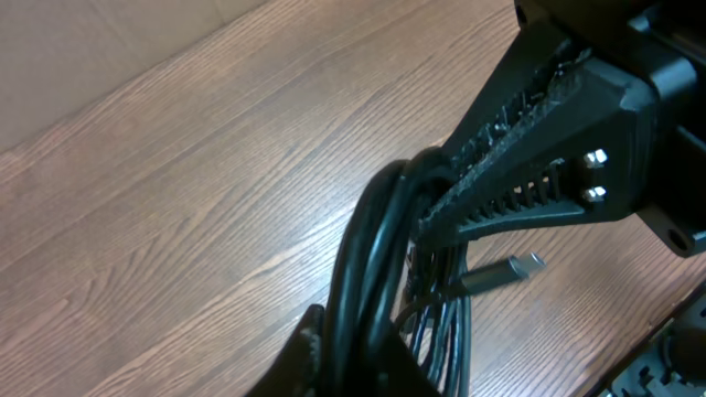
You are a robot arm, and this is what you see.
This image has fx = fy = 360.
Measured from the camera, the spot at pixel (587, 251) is 48 centimetres away.
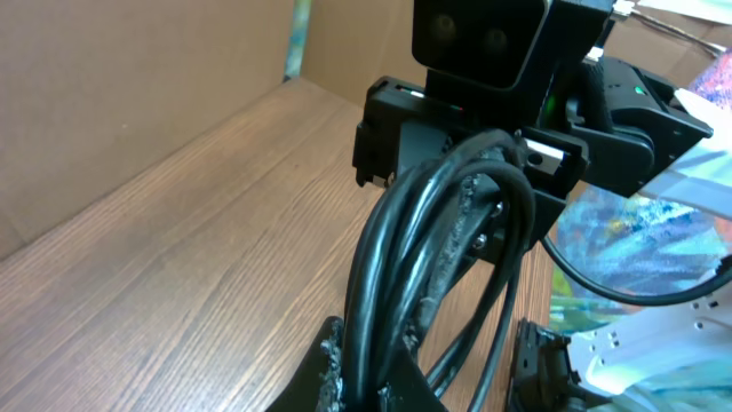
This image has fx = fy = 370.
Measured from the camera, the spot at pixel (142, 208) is 64 centimetres away.
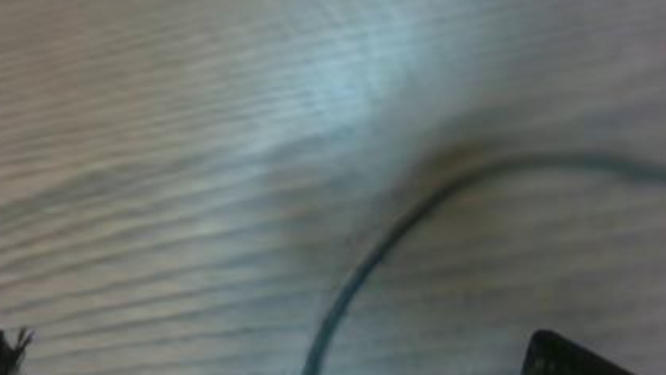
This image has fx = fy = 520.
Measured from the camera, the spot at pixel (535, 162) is 18 centimetres away.
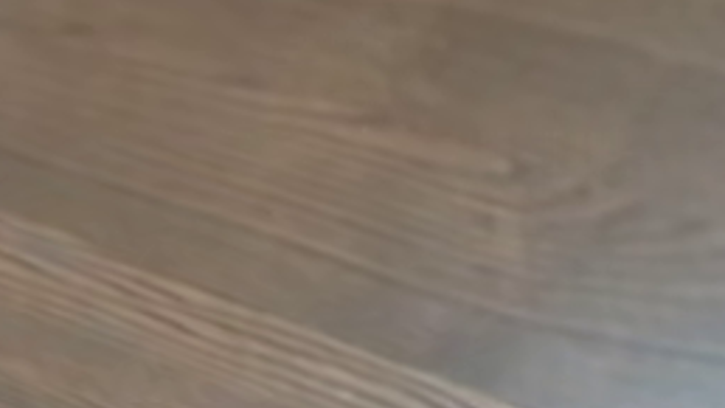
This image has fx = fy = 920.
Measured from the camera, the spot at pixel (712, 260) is 44 centimetres away.
